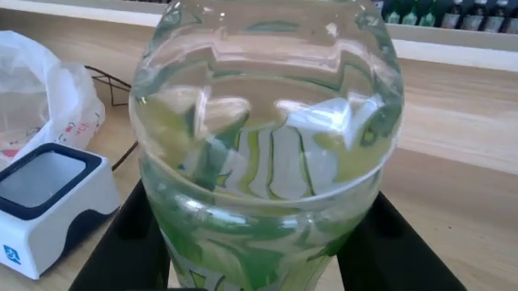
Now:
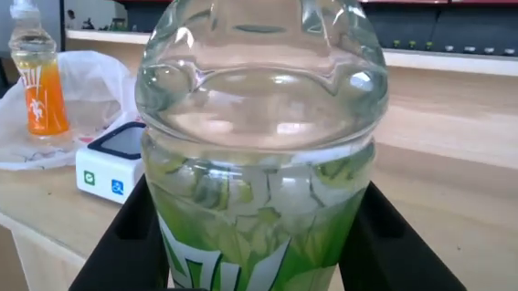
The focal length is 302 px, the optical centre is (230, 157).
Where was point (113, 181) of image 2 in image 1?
[5, 246]
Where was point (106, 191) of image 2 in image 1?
[1, 256]
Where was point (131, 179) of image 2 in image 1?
[24, 246]
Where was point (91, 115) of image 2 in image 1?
[24, 112]
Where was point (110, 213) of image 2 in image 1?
[5, 288]
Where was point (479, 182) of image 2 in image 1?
[494, 206]
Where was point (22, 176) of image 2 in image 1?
out of view
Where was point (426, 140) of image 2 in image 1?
[430, 144]
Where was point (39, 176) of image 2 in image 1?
out of view
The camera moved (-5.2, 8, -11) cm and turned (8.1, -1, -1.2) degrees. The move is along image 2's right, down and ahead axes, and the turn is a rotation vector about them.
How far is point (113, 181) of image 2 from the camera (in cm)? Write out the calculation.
Match in image 1: (5, 246)
Lens distortion: small
Corrected for the turn = (5, 246) rotated by (-8.1, 1, 1.2) degrees = (-1, 288)
Shift in x = -1 - 113 = -114 px
Pixels from centre = -1 - 230 = -231 px
Depth = (focal length × move right - pixels from centre × move ahead) / shift = (302 × (-5.2) - (-231) × (-11)) / (-114) = (-1570.4 - 2541) / (-114) = -4111.4 / (-114) = 36.1 cm
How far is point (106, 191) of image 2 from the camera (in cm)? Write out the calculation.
Match in image 1: (1, 256)
Lens distortion: small
Corrected for the turn = (1, 256) rotated by (-8.1, 1, 1.2) degrees = (-6, 299)
Shift in x = -6 - 106 = -112 px
Pixels from centre = -6 - 230 = -236 px
Depth = (focal length × move right - pixels from centre × move ahead) / shift = (302 × (-5.2) - (-236) × (-11)) / (-112) = (-1570.4 - 2596) / (-112) = -4166.4 / (-112) = 37.2 cm
